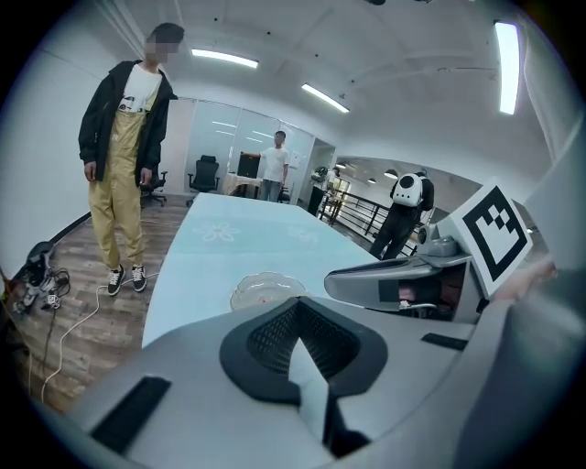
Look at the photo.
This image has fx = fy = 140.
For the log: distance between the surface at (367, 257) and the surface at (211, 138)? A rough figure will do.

11 ft

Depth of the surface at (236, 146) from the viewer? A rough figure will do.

9 ft

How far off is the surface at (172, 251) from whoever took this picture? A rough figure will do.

1 ft

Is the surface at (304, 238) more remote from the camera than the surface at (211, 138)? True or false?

false

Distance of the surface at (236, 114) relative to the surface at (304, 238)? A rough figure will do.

11 ft

